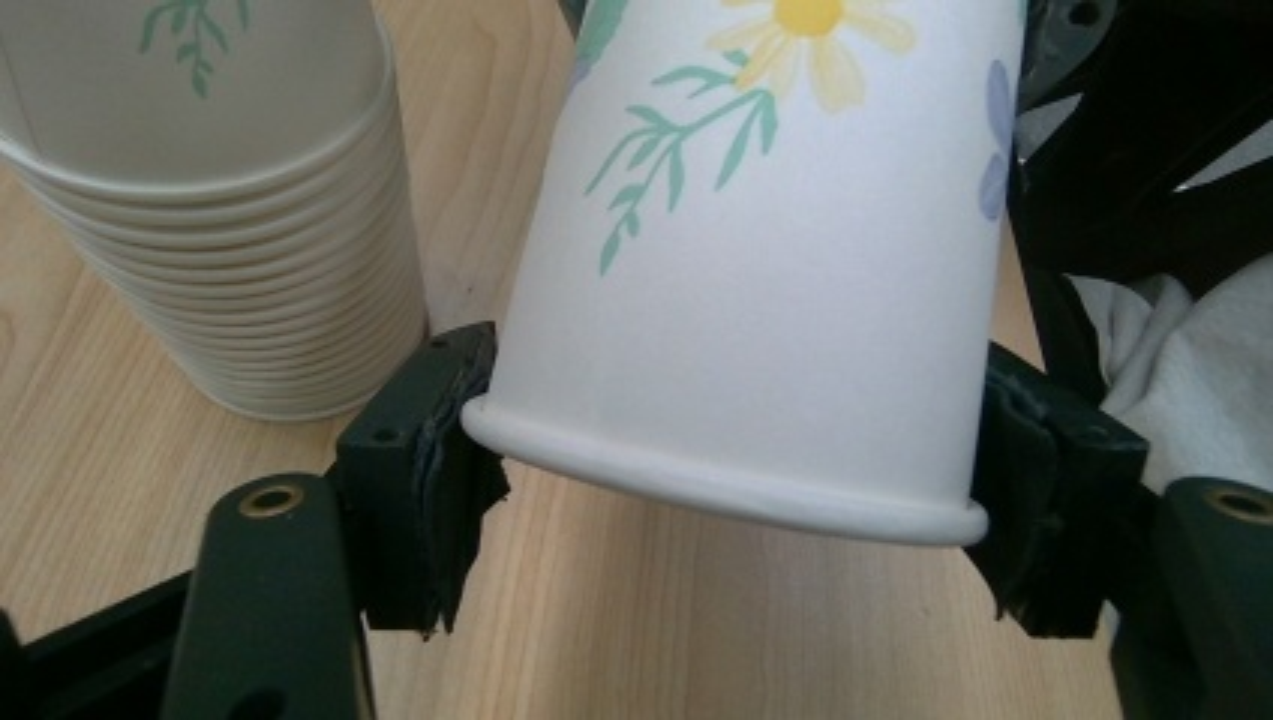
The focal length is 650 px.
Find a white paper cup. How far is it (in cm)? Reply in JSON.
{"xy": [740, 367], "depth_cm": 6.1}
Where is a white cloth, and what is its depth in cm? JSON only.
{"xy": [1187, 352], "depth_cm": 25.2}
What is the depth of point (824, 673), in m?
0.18
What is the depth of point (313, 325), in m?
0.15
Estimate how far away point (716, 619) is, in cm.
18.4
